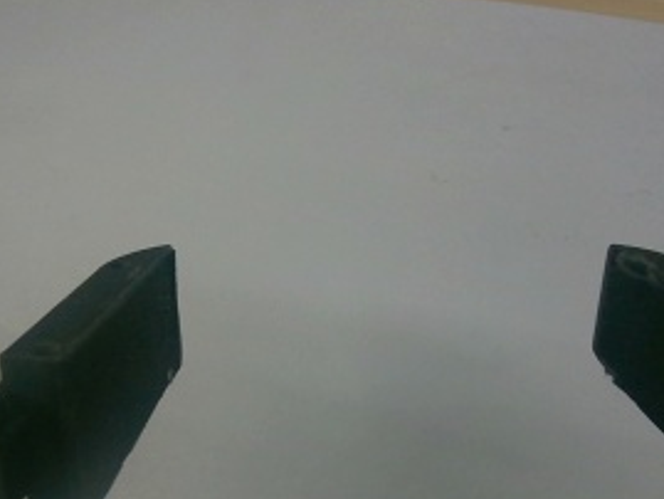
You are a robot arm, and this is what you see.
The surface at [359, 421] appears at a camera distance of 17.9 centimetres.
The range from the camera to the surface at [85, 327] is 6.7 centimetres.
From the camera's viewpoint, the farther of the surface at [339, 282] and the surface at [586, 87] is the surface at [586, 87].
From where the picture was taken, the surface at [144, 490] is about 16.9 centimetres away.
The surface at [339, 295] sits 20.9 centimetres from the camera.
